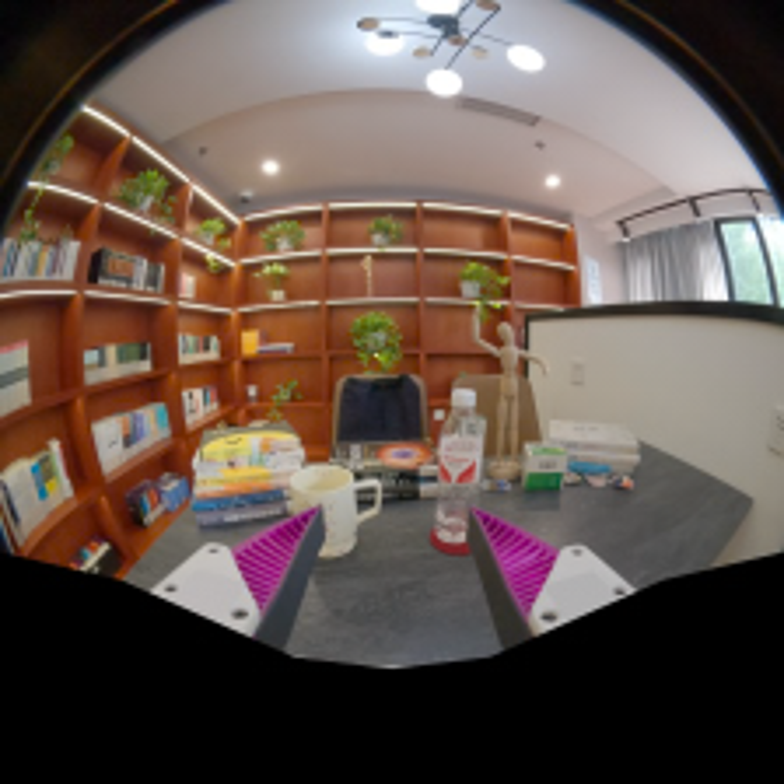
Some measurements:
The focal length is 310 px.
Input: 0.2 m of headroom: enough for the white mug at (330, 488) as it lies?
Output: Yes
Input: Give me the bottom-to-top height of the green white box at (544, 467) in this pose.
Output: 0.076 m
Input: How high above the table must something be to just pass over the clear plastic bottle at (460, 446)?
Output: 0.214 m
